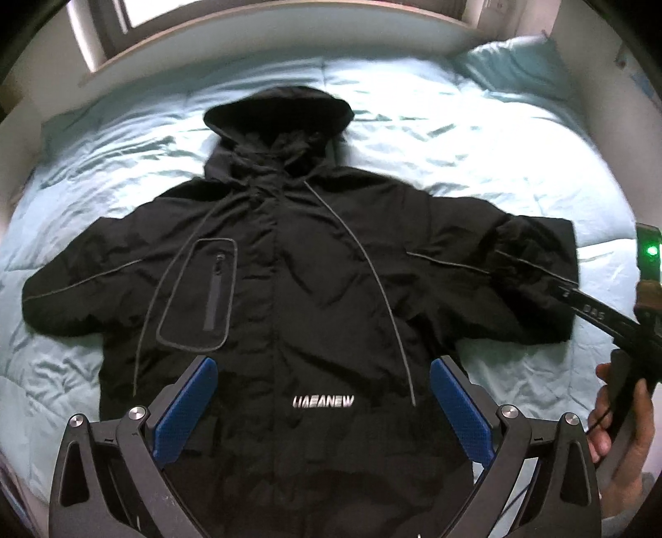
camera range to the surface at <463, 241>	34 centimetres
farther one between the surface at <349, 241> and the surface at <405, 452>	The surface at <349, 241>
less depth (the surface at <250, 386> vs the surface at <290, 311>)	The surface at <250, 386>
depth at the surface at <292, 267>	35 centimetres
